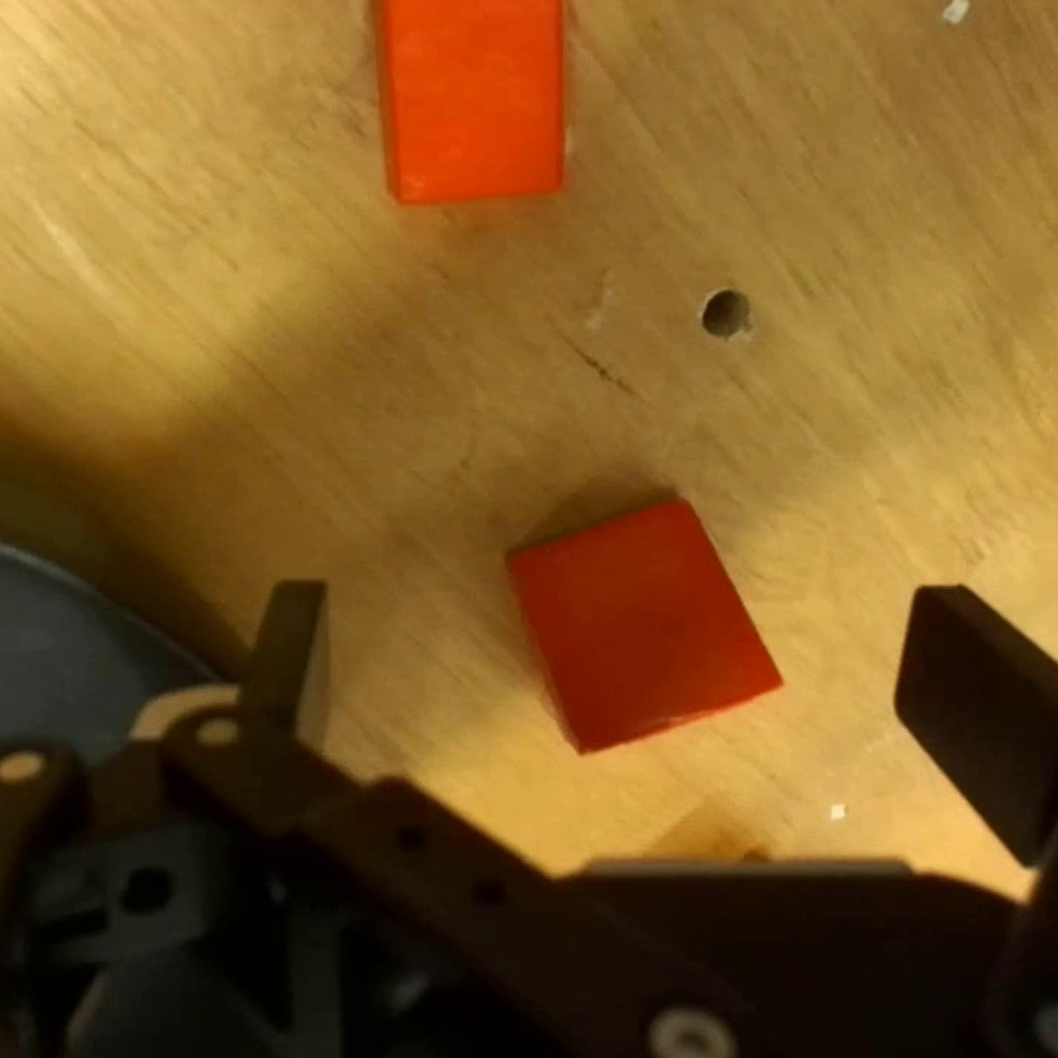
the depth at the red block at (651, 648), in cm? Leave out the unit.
20.4

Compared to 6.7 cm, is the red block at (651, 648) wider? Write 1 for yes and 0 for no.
0

